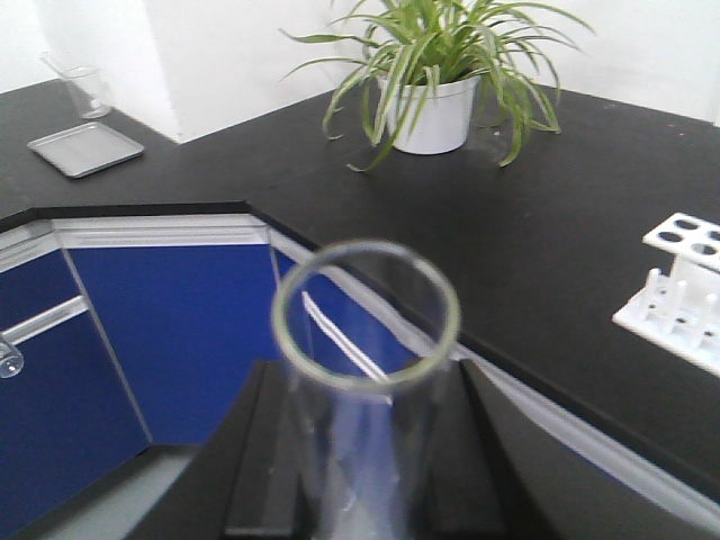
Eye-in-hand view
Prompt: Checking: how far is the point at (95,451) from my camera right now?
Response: The depth is 48.2 inches.

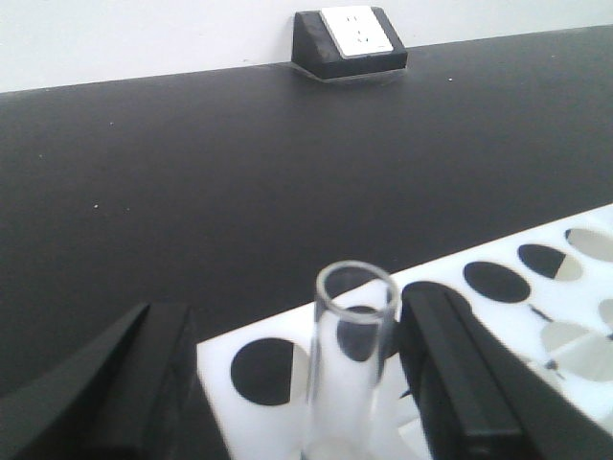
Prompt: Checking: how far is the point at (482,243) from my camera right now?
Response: The depth is 13.9 inches.

